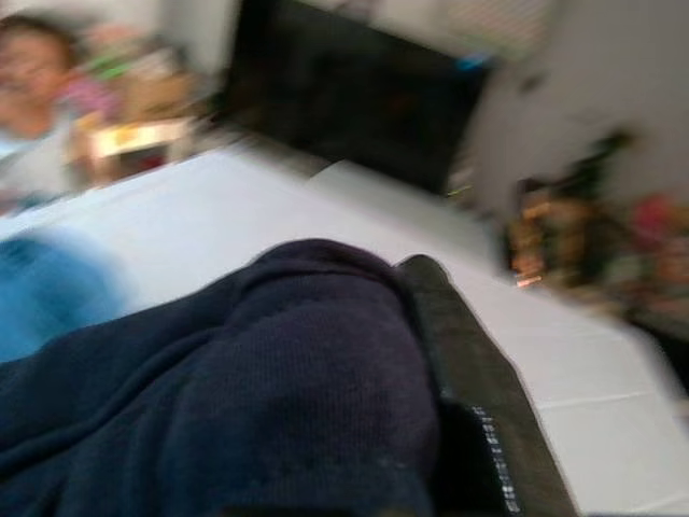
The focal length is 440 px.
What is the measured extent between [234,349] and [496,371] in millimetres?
39

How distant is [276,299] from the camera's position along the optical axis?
0.223 ft

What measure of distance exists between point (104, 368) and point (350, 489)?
0.061 m

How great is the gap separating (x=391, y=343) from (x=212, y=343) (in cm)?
3.0

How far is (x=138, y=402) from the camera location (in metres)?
0.077

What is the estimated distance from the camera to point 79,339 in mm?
104

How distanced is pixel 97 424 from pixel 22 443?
2.2 cm

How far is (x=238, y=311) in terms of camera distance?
0.230ft

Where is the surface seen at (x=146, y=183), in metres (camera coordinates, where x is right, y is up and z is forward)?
(-0.262, 0.093, 0.581)

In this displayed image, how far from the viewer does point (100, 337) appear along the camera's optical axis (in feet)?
0.320

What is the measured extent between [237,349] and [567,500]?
0.052 m

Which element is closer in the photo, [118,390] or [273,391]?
[273,391]

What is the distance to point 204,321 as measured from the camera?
0.079 meters

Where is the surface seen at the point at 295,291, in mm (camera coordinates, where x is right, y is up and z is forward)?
(-7, -6, 68)

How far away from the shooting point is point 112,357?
91mm

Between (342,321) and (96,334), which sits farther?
(96,334)

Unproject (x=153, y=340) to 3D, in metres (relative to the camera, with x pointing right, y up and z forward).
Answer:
(-0.037, -0.017, 0.085)

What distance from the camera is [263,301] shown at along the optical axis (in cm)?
6.9

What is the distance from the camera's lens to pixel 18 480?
0.087 m

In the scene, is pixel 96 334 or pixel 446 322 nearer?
pixel 446 322

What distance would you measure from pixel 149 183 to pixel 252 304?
580 millimetres
